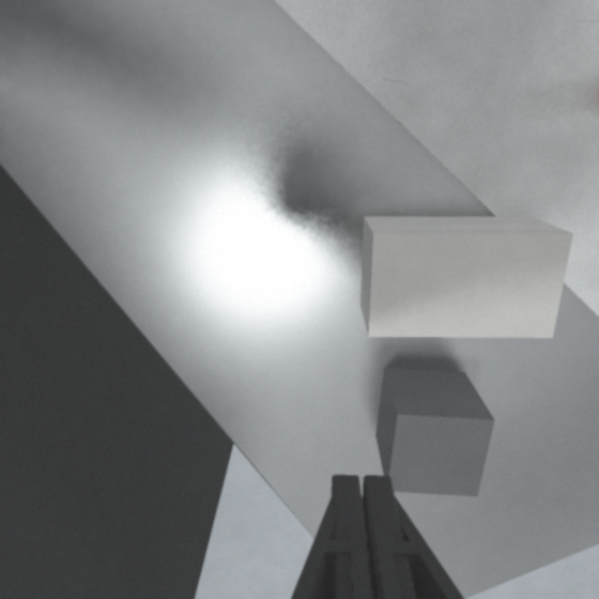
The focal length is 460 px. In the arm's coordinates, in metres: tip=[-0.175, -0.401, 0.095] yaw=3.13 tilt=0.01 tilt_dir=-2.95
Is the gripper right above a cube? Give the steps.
Cube: at (432, 432)
Spot straight below the gripper: (336, 311)
Error right in the picture ≈ 0.040 m
Error up in the picture ≈ -0.040 m
Picture right, in the arm's axes = (cos(yaw), sin(yaw)) = (cos(3.13), sin(3.13)) = (-1.000, 0.012)
Picture up, in the arm's axes = (-sin(yaw), cos(yaw)) = (-0.012, -1.000)
Move = error right * picture right + error up * picture up = 0.040 * (-1.000, 0.012) + (-0.040) * (-0.012, -1.000) = (-0.040, 0.040) m
Goal = tip + move = (-0.175, -0.401) + (-0.040, 0.040) = (-0.215, -0.361) m
Distance to move = sqrt((-0.040)^2 + 0.040^2) = 0.057 m
Lined up (within 0.02 m)? 0.057 >= 0.02, so no
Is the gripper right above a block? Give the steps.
Block: at (462, 276)
Spot straight below the gripper: (336, 311)
Error right in the picture ≈ 0.047 m
Error up in the picture ≈ 0.030 m
Picture right, in the arm's axes = (cos(yaw), sin(yaw)) = (cos(3.13), sin(3.13)) = (-1.000, 0.012)
Picture up, in the arm's axes = (-sin(yaw), cos(yaw)) = (-0.012, -1.000)
Move = error right * picture right + error up * picture up = 0.047 * (-1.000, 0.012) + 0.030 * (-0.012, -1.000) = (-0.047, -0.029) m
Goal = tip + move = (-0.175, -0.401) + (-0.047, -0.029) = (-0.222, -0.430) m
Distance to move = sqrt((-0.047)^2 + (-0.029)^2) = 0.055 m
Lined up (within 0.02 m)? 0.055 >= 0.02, so no
